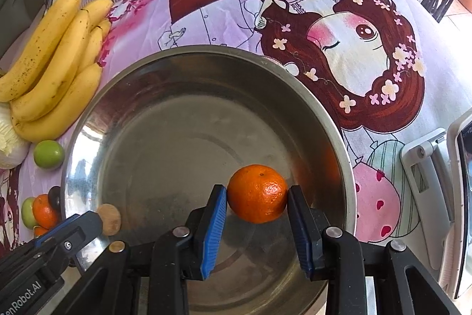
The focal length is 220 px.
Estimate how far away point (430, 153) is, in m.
0.125
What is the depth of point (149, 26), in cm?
22.3
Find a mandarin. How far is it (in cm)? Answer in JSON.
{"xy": [258, 192], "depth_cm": 11.7}
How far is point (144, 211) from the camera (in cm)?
15.8
